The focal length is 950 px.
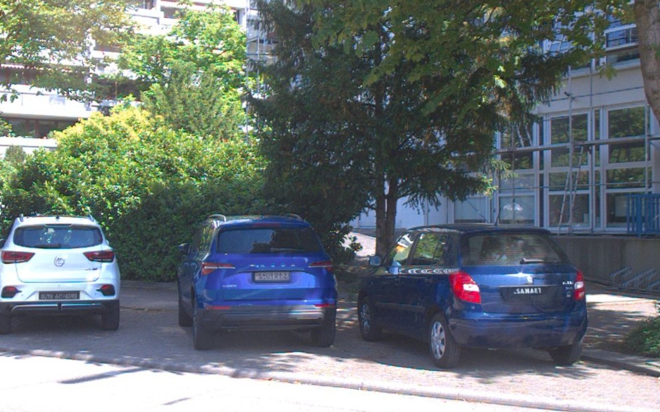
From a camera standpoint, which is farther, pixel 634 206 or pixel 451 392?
pixel 634 206

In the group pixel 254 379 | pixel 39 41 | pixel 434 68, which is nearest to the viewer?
pixel 254 379

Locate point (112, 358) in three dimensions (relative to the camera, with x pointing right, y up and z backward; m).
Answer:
(-2.51, -1.69, -10.87)

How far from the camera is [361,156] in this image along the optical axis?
1690 cm

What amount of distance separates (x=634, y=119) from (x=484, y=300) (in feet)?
48.5

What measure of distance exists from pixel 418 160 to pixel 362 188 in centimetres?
131

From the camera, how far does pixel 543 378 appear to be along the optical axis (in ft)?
31.9

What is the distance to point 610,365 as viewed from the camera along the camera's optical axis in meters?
10.5

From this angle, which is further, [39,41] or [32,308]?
[39,41]

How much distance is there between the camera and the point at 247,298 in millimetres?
11205

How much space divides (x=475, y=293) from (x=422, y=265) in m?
1.40

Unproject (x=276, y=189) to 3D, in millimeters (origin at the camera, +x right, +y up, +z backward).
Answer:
(-1098, 333, -19502)

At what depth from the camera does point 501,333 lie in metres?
10.0

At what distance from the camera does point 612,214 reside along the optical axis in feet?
78.5

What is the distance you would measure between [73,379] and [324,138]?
8.23m

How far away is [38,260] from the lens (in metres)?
12.8

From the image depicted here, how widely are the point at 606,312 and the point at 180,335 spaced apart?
7.29 meters

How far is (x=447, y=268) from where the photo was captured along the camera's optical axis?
34.2 feet

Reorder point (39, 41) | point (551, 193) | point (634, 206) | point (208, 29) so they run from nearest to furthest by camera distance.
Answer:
point (39, 41)
point (634, 206)
point (551, 193)
point (208, 29)

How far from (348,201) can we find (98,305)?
5.85 m

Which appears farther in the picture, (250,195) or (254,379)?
(250,195)

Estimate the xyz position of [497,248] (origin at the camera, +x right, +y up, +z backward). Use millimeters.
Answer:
(1737, -422, -10102)

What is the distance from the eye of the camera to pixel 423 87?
15699mm
